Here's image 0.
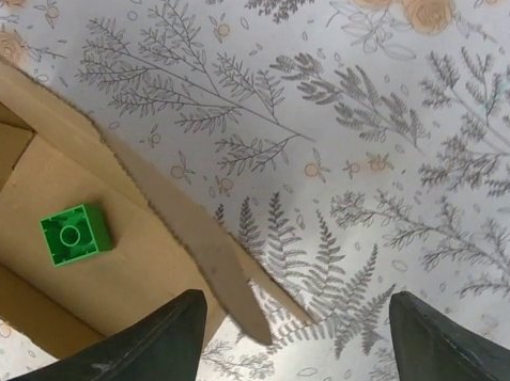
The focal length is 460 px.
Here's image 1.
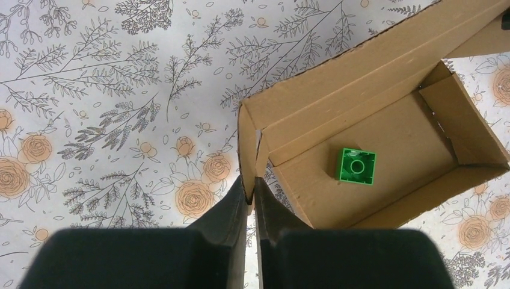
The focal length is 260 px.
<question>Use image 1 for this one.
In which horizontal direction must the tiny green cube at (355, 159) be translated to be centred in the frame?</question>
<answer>left</answer>
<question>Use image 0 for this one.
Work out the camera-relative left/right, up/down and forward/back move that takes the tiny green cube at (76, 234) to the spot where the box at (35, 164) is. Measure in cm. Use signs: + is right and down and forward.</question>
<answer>[-3.2, -4.7, 0.8]</answer>
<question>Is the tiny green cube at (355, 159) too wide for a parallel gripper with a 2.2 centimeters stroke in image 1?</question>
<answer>Yes</answer>
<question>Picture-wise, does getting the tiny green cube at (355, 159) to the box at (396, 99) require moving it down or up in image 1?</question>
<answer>up</answer>
